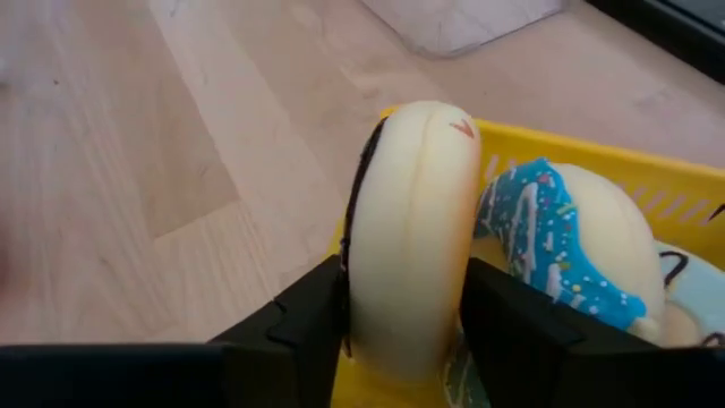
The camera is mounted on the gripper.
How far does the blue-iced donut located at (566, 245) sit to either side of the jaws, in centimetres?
Right by 3.6 centimetres
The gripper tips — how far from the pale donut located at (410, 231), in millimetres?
~37 millimetres
